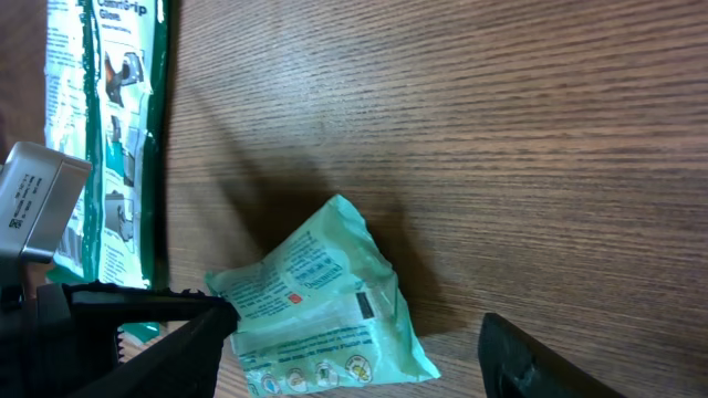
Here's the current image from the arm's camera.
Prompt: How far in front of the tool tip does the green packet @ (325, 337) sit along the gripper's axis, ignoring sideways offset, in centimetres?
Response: 4.3 centimetres

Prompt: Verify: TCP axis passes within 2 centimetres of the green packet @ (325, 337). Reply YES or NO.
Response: NO

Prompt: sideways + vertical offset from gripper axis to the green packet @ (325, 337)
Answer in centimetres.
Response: left 1.1 centimetres; down 4.7 centimetres

